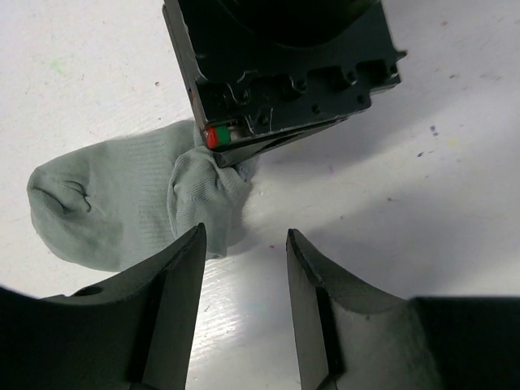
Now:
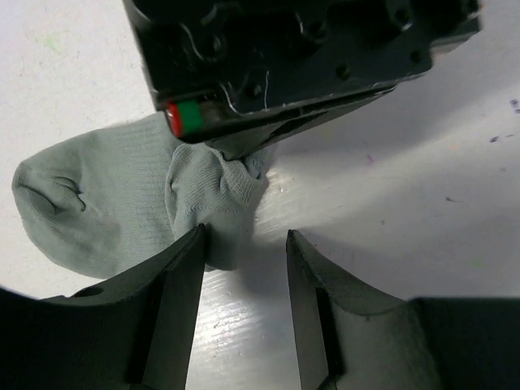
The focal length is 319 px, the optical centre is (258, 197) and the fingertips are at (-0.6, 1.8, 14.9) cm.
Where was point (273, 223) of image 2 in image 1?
[256, 220]
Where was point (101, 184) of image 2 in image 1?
[107, 188]
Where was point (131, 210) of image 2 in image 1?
[133, 210]
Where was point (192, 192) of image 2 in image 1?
[192, 193]
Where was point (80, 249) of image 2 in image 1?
[87, 244]
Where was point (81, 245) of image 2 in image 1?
[88, 241]
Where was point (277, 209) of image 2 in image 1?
[259, 209]
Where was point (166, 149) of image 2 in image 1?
[168, 158]
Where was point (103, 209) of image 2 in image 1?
[107, 209]
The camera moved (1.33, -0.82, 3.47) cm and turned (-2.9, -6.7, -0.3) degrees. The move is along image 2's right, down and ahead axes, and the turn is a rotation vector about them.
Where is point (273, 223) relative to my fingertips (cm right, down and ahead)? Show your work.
Same point in image 1: (256, 220)
Lens distortion: small
With the camera's turn undone = (256, 220) rotated by (2.9, 6.7, 0.3) degrees = (293, 204)
Disparity in x = 293 - 273 = 20 px
Pixels from centre = 293 - 258 = 35 px
Depth = (focal length * move right - pixels from centre * move ahead) / disparity = (319 * 1.33 - 35 * 3.47) / 20 = (424.27 - 121.45) / 20 = 302.82 / 20 = 15.1 cm
Right of the camera = (x - centre x) * depth / focal length = (273 - 258) * 15.1 / 319 = 0.7 cm
Down from the camera = (y - centre y) * depth / focal length = (223 - 197) * 15.1 / 319 = 1.2 cm
From the fingertips = (right, down, depth) - fingertips = (0.7, 1.2, 15.1) - (-0.6, 1.8, 14.9) = (1.3, -0.6, 0.2) cm
Is that point where the fingertips would close? maybe
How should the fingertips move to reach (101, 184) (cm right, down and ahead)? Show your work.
Same point in image 1: (107, 188)
Lens distortion: small
With the camera's turn undone = (107, 188) rotated by (2.9, 6.7, 0.3) degrees = (150, 172)
Disparity in x = 150 - 101 = 49 px
Pixels from centre = 150 - 258 = -108 px
Depth = (focal length * move right - pixels from centre * move ahead) / disparity = (319 * 1.33 - (-108) * 3.47) / 49 = (424.27 - (-374.76)) / 49 = 799.03 / 49 = 16.3 cm
Right of the camera = (x - centre x) * depth / focal length = (101 - 258) * 16.3 / 319 = -8.0 cm
Down from the camera = (y - centre y) * depth / focal length = (184 - 197) * 16.3 / 319 = -0.7 cm
From the fingertips = (right, down, depth) - fingertips = (-8.0, -0.7, 16.3) - (-0.6, 1.8, 14.9) = (-7.4, -2.5, 1.4) cm
Is that point where the fingertips would close? no
